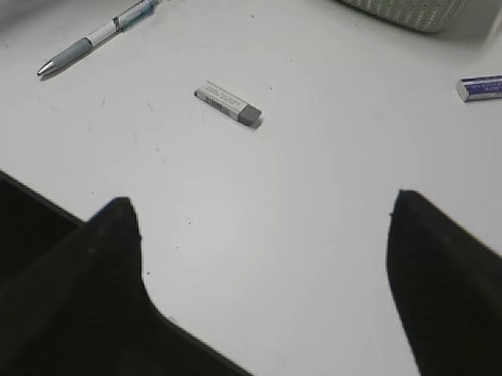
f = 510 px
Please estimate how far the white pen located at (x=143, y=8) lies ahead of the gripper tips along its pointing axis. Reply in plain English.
Only counting the approach direction, the white pen located at (x=143, y=8) is forward of the fingertip plane by 0.392 metres.

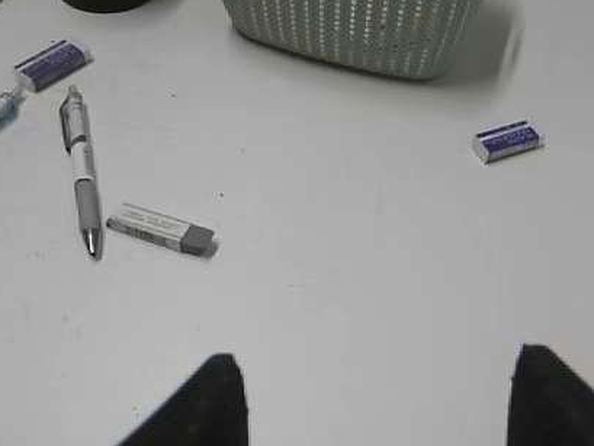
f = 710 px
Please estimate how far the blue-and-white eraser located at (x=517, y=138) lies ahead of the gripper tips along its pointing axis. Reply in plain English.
Only counting the approach direction, the blue-and-white eraser located at (x=517, y=138) is forward of the fingertip plane by 0.369 metres.

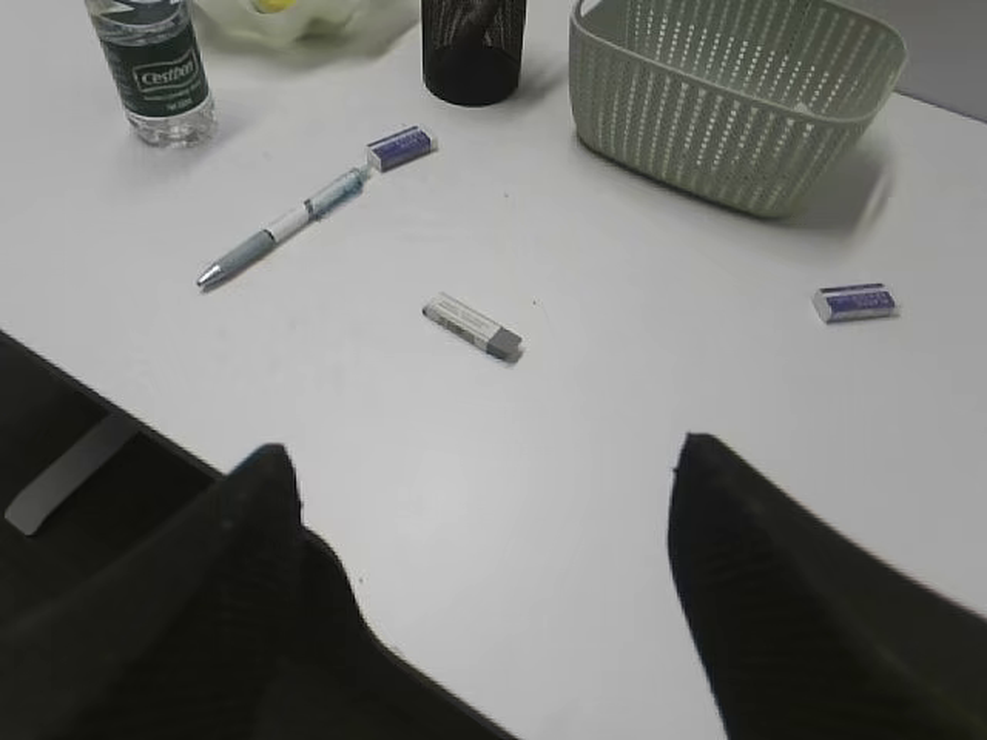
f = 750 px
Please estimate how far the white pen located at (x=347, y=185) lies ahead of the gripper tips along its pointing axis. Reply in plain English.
Only counting the approach direction, the white pen located at (x=347, y=185) is forward of the fingertip plane by 0.408 metres.

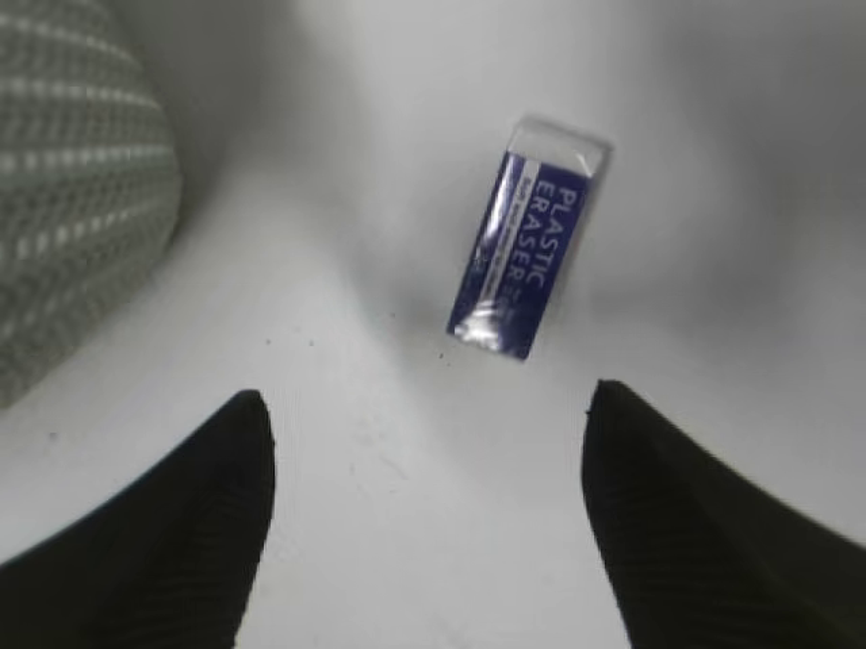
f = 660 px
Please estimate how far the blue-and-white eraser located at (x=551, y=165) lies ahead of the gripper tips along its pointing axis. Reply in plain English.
Only counting the approach direction, the blue-and-white eraser located at (x=551, y=165) is forward of the fingertip plane by 0.031 metres.

